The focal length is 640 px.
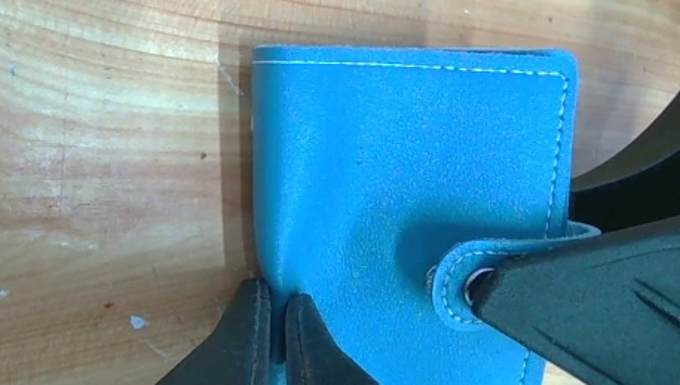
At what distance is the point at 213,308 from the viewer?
0.469ft

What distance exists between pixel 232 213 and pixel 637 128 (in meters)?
0.19

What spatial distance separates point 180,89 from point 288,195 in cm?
3.1

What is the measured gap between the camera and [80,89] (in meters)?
0.12

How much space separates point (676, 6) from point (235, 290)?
226 millimetres

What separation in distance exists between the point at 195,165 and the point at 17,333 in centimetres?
4.8

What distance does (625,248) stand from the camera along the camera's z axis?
139mm

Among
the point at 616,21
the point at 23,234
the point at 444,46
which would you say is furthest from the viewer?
the point at 616,21

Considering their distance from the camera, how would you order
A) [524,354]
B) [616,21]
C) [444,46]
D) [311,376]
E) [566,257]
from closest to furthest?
[311,376] → [566,257] → [524,354] → [444,46] → [616,21]

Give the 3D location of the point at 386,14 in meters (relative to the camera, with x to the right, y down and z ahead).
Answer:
(0.011, -0.045, 0.166)

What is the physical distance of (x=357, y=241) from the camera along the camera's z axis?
142 millimetres

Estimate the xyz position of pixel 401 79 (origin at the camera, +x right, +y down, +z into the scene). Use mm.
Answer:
(13, -24, 139)

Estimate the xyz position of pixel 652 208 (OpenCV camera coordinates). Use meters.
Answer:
(0.088, 0.005, 0.189)

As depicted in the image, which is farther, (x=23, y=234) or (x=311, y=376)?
(x=23, y=234)

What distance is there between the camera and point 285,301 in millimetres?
139

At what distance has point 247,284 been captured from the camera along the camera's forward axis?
141mm

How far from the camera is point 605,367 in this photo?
0.481 feet

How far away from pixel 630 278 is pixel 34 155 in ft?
0.41

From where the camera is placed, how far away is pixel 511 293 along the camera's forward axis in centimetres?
13.5

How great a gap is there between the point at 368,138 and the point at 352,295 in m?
0.04

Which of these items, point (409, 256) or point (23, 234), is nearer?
point (23, 234)

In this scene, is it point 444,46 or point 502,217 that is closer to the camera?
point 502,217

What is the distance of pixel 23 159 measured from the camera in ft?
0.36
